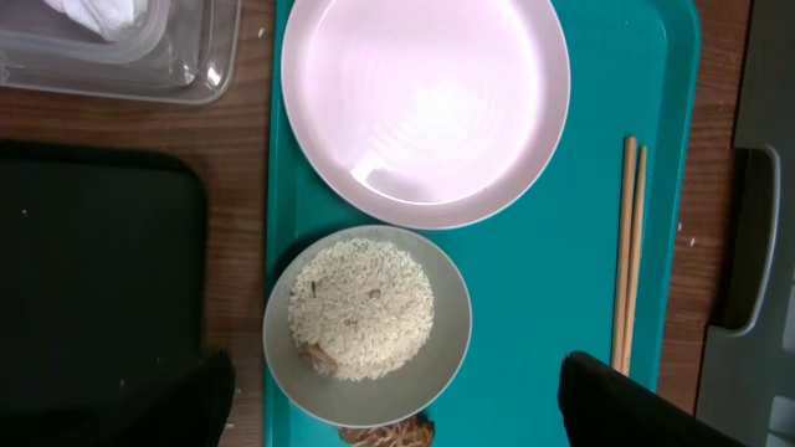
In the wrist camera image, the vertical offset of the bowl at column 365, row 404 from the gripper's pointing line is 13.9 cm down.
Counting only the direction the gripper points, the bowl at column 365, row 404 is ahead of the jaw tips by 10.6 cm.
In the photo, the bowl at column 365, row 404 is found to the left of the gripper.
